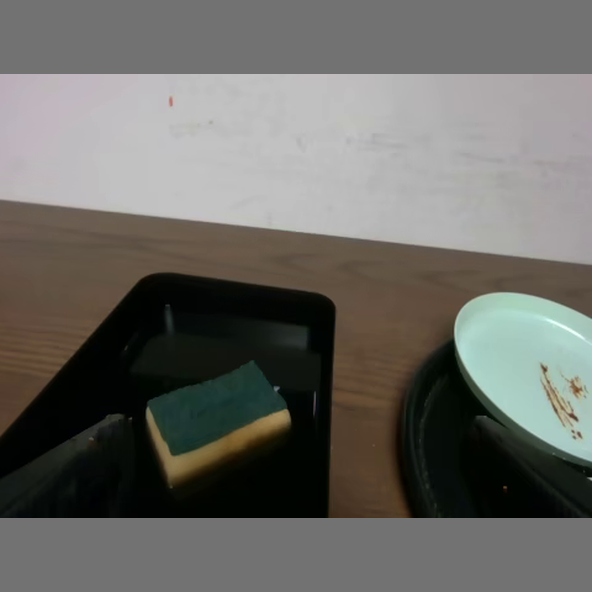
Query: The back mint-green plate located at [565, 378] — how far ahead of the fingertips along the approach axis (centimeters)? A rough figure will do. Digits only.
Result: 21
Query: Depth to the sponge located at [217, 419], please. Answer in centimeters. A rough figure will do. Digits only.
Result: 26
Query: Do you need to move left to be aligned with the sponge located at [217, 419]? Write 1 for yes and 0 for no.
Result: 1
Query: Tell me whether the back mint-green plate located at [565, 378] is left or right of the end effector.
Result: right
